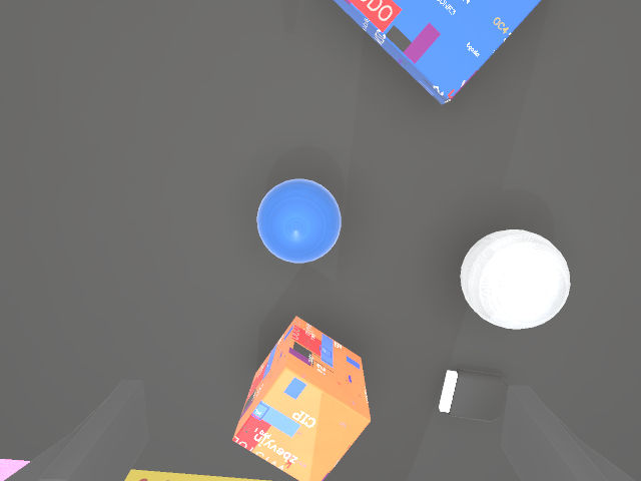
Where along the depth axis is the ball at <298, 220>, counting from the camera? Reply in plain English. Answer: 25.0 cm.
How far into the scene is the box at <304, 404>, counting from the camera? Reply in plain English. Answer: Approximately 24.5 cm.
Find the depth of the surface at <209, 384>. Reply in plain English. Answer: About 33.5 cm from the camera.
Tell me how far into the scene the surface at <580, 262> sits, measured from the camera. Reply in plain English. Answer: Maybe 30.8 cm.
i need the depth for the surface at <160, 90>
Reply in plain English. Answer: Approximately 29.1 cm.
Taking depth into account, what's the distance between the ball at <298, 220> and the box at <304, 404>? Reply in plain English. Answer: They're about 11.0 cm apart.
how far away is the surface at <90, 188> from the camera in this shot
Reply in plain English. Answer: Approximately 30.6 cm.
What's the depth of the surface at <218, 290> in this frame? Reply in plain English. Answer: 31.9 cm or so.
